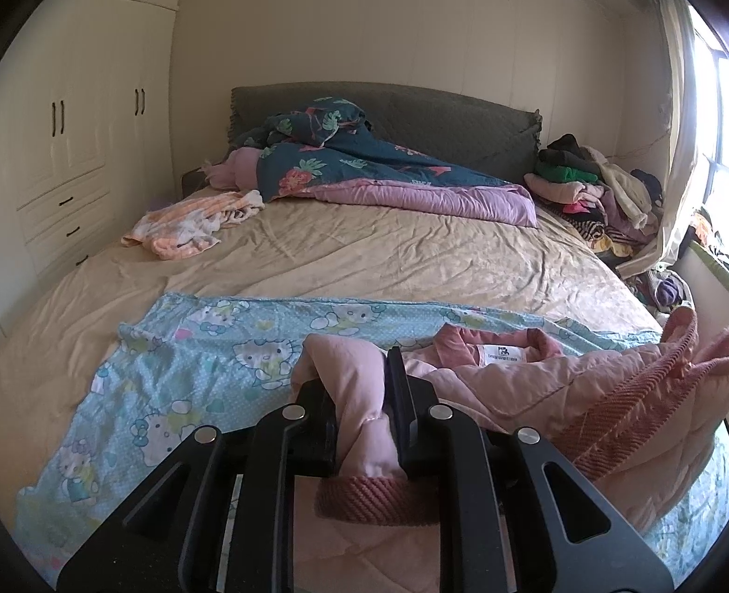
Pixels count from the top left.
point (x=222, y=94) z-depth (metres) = 1.618
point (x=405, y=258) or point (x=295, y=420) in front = point (x=295, y=420)
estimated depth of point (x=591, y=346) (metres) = 0.454
